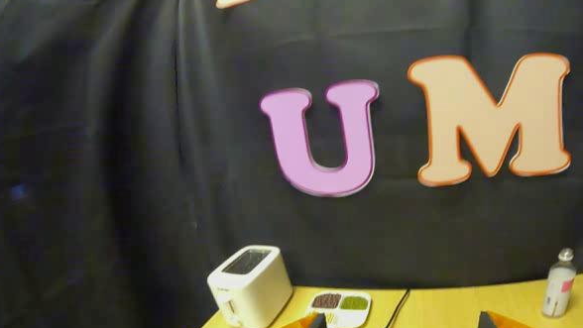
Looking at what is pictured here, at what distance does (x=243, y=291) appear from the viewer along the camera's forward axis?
2.096ft

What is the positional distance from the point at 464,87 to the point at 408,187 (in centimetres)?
27.3

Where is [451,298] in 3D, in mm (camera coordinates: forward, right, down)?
(632, 366, 379)

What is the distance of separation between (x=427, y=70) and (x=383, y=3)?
20.7 cm

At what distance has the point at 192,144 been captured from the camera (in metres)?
0.901

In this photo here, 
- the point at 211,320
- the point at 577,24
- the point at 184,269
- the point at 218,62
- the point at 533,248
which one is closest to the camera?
the point at 577,24

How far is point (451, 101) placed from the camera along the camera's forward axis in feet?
1.838

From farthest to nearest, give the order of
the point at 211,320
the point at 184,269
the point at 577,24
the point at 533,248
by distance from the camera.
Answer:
the point at 184,269 → the point at 211,320 → the point at 533,248 → the point at 577,24

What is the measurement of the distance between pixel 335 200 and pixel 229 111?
388mm

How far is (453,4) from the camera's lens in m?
0.522

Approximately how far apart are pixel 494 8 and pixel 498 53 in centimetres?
11.7

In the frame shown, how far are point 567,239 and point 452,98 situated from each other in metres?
0.477

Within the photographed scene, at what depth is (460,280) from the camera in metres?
0.643

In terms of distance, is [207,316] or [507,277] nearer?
[507,277]

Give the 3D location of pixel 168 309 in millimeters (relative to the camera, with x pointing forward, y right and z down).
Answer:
(878, -444, 501)

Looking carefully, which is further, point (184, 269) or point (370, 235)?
point (184, 269)

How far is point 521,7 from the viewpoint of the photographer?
0.453 m

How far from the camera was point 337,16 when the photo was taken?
64.3cm

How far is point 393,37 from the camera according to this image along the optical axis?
1.956 ft

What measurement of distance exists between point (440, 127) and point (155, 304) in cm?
98.6

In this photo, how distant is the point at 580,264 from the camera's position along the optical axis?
496mm

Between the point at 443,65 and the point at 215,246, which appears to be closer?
the point at 443,65

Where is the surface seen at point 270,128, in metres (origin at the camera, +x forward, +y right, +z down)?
(0.789, -0.056, -0.099)
